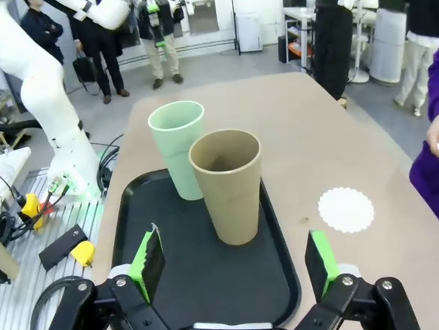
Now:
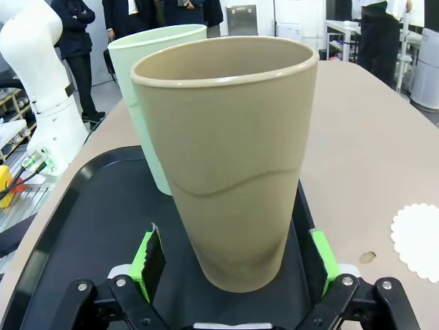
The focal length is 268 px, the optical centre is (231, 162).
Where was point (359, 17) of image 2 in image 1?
[313, 7]
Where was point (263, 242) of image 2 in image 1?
[247, 218]
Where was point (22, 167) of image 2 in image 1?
[49, 192]
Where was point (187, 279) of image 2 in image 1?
[212, 244]
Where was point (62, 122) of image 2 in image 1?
[79, 152]
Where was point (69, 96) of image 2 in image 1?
[81, 130]
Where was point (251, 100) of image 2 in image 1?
[239, 175]
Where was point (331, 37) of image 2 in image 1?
[289, 24]
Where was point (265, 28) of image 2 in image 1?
[225, 19]
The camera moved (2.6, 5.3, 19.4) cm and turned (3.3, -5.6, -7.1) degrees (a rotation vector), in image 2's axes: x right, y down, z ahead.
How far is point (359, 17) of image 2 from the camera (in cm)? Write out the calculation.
Same point in image 1: (313, 7)
Lens distortion: too large to triangulate
Depth by eye ≈ 181.1 cm
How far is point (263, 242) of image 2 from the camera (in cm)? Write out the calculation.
Same point in image 1: (247, 218)
Lens distortion: small
With the camera's turn undone = (247, 218) rotated by (-3.3, 5.6, 7.1) degrees = (266, 238)
Parallax in y = 238 - 242 = -4 px, too small to triangulate
Depth by eye ≈ 14.5 cm
